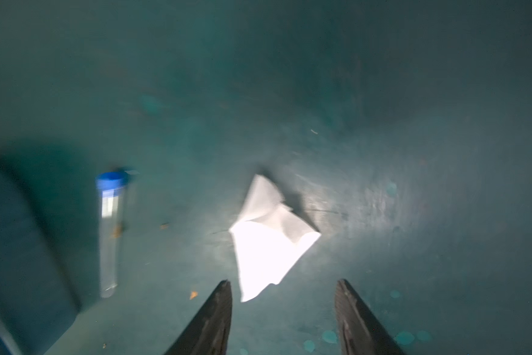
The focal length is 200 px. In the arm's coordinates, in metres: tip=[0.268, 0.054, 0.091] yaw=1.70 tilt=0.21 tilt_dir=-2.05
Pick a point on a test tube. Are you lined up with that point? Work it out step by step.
Test tube: at (110, 182)
Where the gripper would land: (298, 202)
Offset right in the image ≈ -0.180 m
Offset up in the image ≈ 0.009 m
Image right, in the arm's axes = (cos(yaw), sin(yaw)) = (cos(1.70), sin(1.70)) = (-0.129, 0.992)
Image up, in the arm's axes = (-sin(yaw), cos(yaw)) = (-0.992, -0.129)
Move = offset right × image right + offset up × image up = -0.180 × (-0.129, 0.992) + 0.009 × (-0.992, -0.129) = (0.014, -0.180) m
Goal = tip + move = (0.268, 0.054) + (0.014, -0.180) = (0.282, -0.126) m
Length of the move = √(0.014² + (-0.180)²) = 0.181 m
Lined up (within 0.02 m)? 0.181 ≥ 0.02, so no
